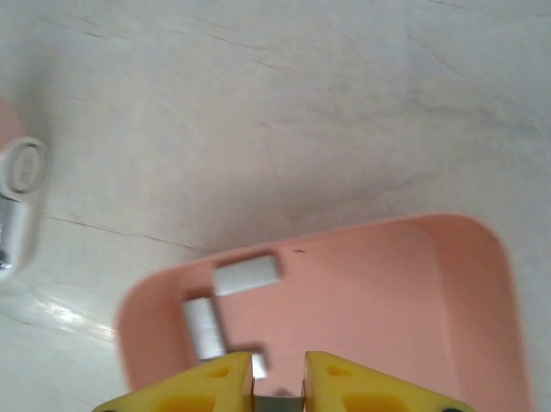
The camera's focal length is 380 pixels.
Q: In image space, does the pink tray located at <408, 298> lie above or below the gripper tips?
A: above
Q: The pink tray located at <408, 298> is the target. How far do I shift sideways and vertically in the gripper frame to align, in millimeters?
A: right by 57 millimeters, down by 25 millimeters
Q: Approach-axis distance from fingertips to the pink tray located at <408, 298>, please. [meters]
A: 0.065 meters
